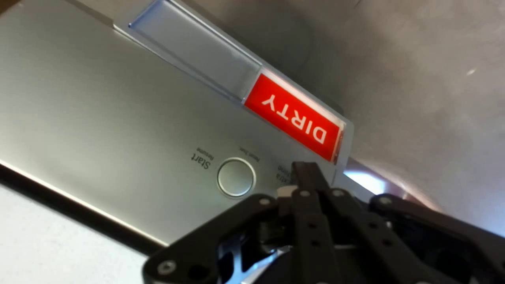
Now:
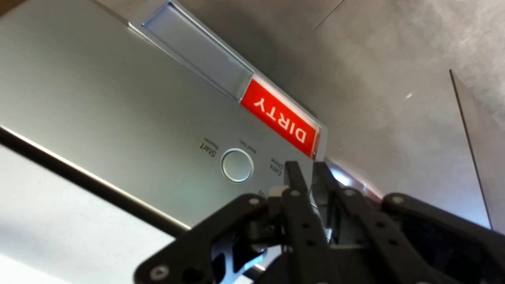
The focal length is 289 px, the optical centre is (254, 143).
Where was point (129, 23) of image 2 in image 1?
[114, 25]
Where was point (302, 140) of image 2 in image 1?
[321, 141]
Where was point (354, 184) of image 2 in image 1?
[389, 187]
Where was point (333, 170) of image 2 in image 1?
[357, 173]
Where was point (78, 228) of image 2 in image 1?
[53, 256]
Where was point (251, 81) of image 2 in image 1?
[260, 76]
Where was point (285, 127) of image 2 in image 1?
[300, 127]
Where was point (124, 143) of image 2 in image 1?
[105, 159]
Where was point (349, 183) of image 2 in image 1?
[381, 186]
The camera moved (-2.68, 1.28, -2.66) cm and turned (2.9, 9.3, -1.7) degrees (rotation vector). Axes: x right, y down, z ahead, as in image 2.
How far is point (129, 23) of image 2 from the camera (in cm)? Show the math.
Match in image 1: (114, 25)
Lens distortion: small
With the camera's turn undone = (114, 25) rotated by (-2.9, -9.3, 1.7) degrees = (58, 26)
Parallax in x = 58 − 129 = -71 px
Pixels from centre = 58 − 254 = -196 px
Depth = (focal length × move right − pixels from centre × move ahead) / parallax = (289 × (-2.68) − (-196) × (-2.66)) / (-71) = (-774.52 − 521.36) / (-71) = -1295.88 / (-71) = 18.3 cm
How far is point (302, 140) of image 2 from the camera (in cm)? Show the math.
Match in image 1: (321, 141)
Lens distortion: small
With the camera's turn undone = (321, 141) rotated by (-2.9, -9.3, 1.7) degrees = (273, 157)
Parallax in x = 273 − 302 = -29 px
Pixels from centre = 273 − 254 = 19 px
Depth = (focal length × move right − pixels from centre × move ahead) / parallax = (289 × (-2.68) − 19 × (-2.66)) / (-29) = (-774.52 − (-50.54)) / (-29) = -723.98 / (-29) = 25.0 cm
